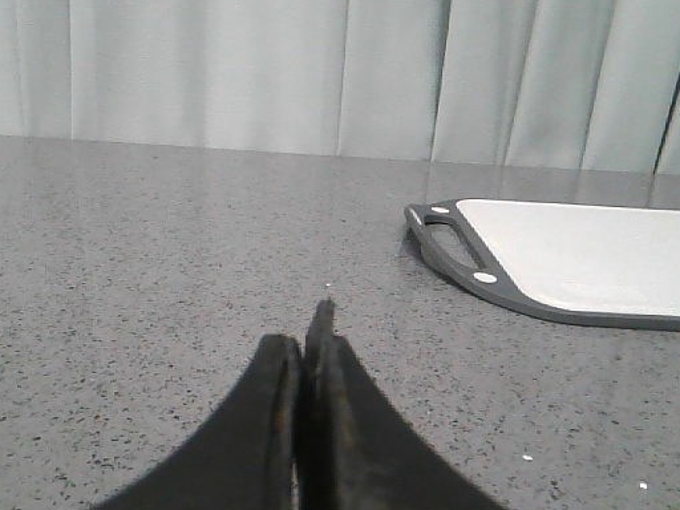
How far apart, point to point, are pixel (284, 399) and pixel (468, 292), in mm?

344 millimetres

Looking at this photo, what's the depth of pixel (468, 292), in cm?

43.1 centimetres

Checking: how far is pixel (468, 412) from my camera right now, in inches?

11.9 inches

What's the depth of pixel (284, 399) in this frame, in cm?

10.0 centimetres

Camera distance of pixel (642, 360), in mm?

366 millimetres

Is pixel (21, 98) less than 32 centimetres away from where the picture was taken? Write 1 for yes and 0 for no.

0

